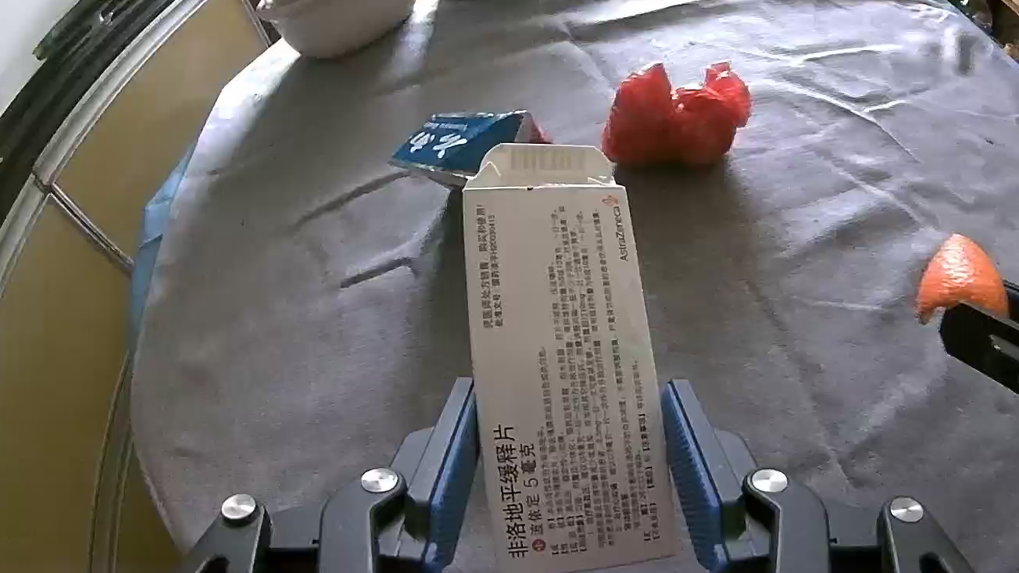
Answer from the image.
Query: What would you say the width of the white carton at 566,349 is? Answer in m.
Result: 0.05 m
